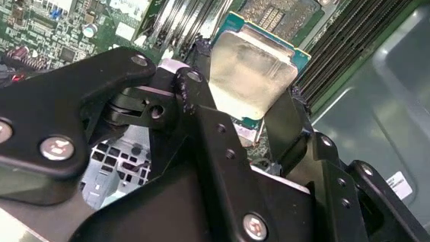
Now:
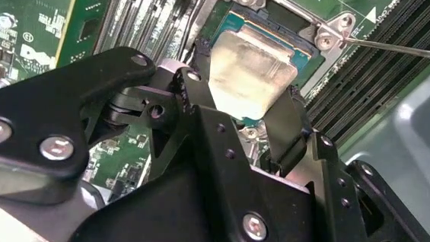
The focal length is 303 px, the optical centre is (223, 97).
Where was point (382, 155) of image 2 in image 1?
[364, 86]
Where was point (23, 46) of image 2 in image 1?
out of view
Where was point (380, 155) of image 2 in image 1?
[362, 86]
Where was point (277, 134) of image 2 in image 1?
on the gripper
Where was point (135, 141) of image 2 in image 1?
hidden
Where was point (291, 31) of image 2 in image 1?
out of view
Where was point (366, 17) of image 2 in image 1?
out of view
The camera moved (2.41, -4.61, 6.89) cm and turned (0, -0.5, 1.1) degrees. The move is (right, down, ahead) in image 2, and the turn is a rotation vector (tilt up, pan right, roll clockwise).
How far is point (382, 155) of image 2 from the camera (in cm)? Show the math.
Same point in image 1: (364, 86)
Lens distortion: small
With the camera's turn undone = (364, 86) rotated by (0, 0.5, -1.1) degrees = (367, 83)
Disparity in y = 83 - 155 = -72 px
Pixels from centre = 83 - 97 = -14 px
Depth = (focal length × move down - pixels from centre × move ahead) / disparity = (303 × (-4.61) - (-14) × 6.89) / (-72) = (-1396.83 - (-96.46)) / (-72) = -1300.37 / (-72) = 18.1 cm
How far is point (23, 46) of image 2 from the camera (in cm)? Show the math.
Same point in image 1: out of view, so can't triangulate
Depth ≈ 16.0 cm
